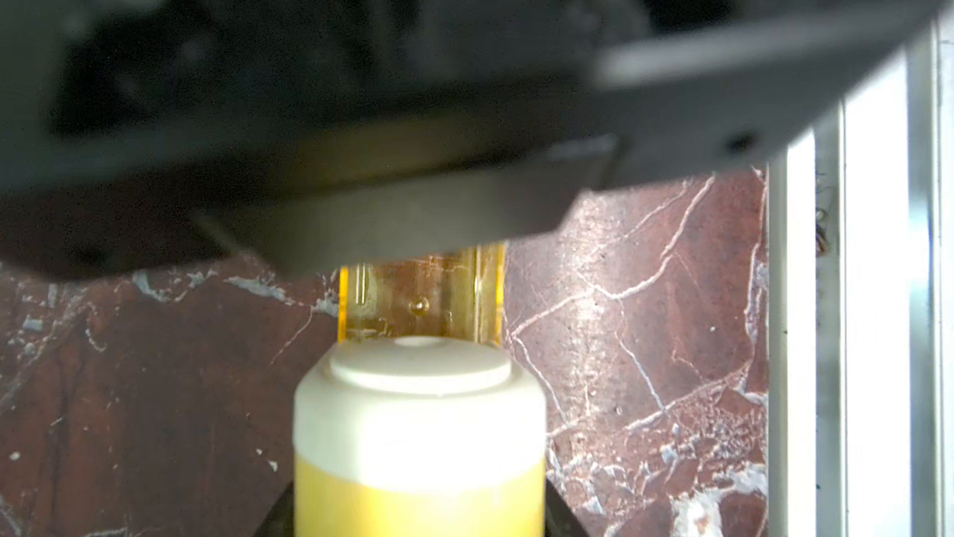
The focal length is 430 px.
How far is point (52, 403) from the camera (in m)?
0.151
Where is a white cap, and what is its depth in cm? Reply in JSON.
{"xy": [420, 412], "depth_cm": 6.4}
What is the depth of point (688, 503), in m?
0.144
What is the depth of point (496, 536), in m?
0.063
